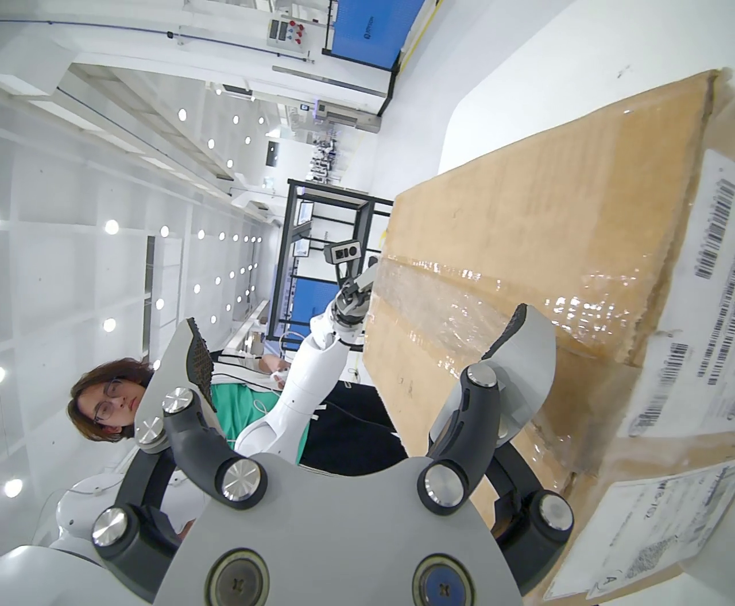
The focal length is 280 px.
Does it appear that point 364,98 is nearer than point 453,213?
No

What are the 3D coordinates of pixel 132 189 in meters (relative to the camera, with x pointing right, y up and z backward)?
(-2.805, 1.484, -3.510)

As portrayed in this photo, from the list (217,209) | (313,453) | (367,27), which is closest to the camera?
(313,453)

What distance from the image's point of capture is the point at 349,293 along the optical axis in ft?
1.605

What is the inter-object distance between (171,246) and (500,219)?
16.978ft

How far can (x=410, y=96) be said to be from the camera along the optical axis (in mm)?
3140

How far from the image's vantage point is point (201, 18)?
2.917 metres

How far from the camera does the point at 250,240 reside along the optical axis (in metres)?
5.790

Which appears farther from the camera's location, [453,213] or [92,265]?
[92,265]

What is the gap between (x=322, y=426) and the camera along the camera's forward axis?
89.8 centimetres

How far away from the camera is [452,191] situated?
8.79 inches

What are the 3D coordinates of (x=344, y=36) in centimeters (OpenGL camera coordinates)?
(-5.4, 339.2, -329.2)

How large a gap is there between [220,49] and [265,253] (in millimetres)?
3437

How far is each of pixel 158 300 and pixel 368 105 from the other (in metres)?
4.383

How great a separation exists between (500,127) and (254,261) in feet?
19.561

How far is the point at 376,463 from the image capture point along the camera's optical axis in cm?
87.3

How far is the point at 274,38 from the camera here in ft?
10.699

